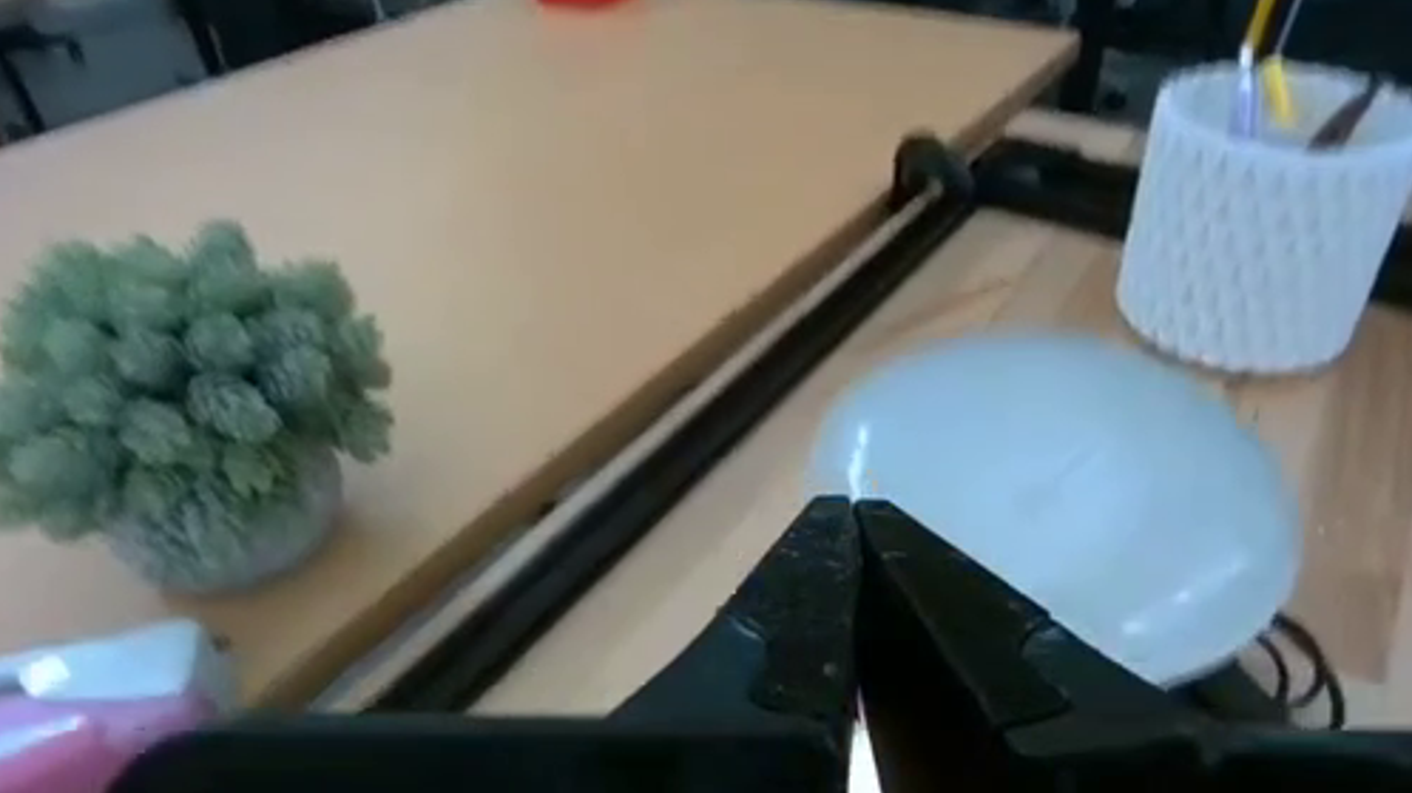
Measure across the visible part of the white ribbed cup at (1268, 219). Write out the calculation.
Actual size ~ 16.0 cm
Edges: (1232, 368), (1307, 65)
Size in the image = sqrt((1307 - 1232)**2 + (368 - 65)**2) = 312 px
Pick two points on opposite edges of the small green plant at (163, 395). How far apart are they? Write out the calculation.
Actual size ~ 11.3 cm
Edges: (163, 248), (163, 544)
Size in the image = 544 - 248 = 296 px
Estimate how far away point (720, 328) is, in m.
0.533
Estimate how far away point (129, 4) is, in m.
3.072
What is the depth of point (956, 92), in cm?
81.5
